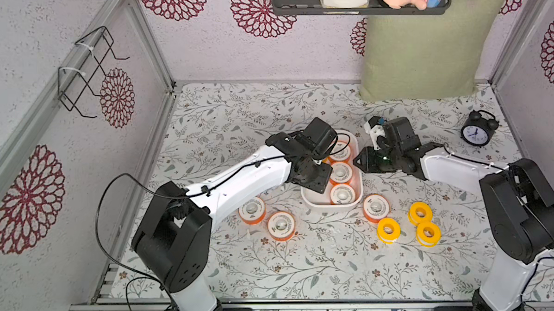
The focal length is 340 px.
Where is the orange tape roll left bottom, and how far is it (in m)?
(281, 226), 0.900 m
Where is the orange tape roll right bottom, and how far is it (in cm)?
(376, 207), 93.3 cm
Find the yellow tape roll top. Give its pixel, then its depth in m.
(419, 212), 0.917 m
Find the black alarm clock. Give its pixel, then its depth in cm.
(481, 123), 102.7 cm
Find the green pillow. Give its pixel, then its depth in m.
(407, 56), 1.032 m
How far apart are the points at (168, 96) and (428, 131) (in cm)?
92.6
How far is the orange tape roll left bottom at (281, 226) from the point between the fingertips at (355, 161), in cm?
26.5
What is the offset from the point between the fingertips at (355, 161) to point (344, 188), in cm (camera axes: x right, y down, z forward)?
-3.1, 7.0, -1.8
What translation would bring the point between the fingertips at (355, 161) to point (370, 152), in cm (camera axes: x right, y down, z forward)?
2.8, -3.6, -9.6
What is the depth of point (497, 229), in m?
0.528
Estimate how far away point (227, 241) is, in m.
0.882
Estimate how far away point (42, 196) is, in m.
0.708
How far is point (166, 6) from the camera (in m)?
1.047
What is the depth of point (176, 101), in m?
1.212
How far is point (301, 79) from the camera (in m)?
1.271
